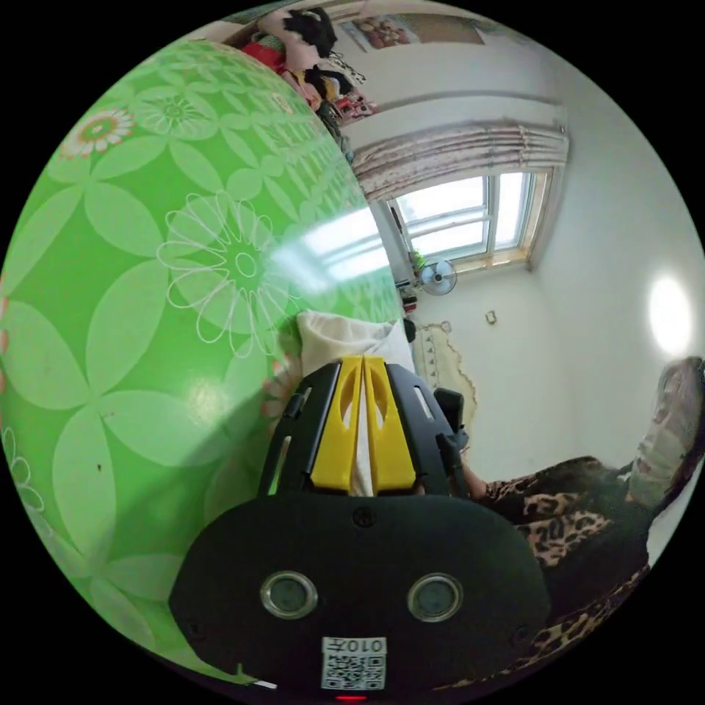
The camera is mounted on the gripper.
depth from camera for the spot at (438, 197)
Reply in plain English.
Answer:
Along the camera's viewing axis, the spot at (438, 197) is 195.3cm out.
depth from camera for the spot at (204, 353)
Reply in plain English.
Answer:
Along the camera's viewing axis, the spot at (204, 353) is 8.4cm out.
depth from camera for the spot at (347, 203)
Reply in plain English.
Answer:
Along the camera's viewing axis, the spot at (347, 203) is 37.9cm out.
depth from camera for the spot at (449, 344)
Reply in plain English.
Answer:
Along the camera's viewing axis, the spot at (449, 344) is 299.5cm out.
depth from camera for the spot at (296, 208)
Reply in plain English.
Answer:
Along the camera's viewing axis, the spot at (296, 208) is 18.2cm out.
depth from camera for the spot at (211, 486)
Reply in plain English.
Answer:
Along the camera's viewing axis, the spot at (211, 486) is 7.2cm out.
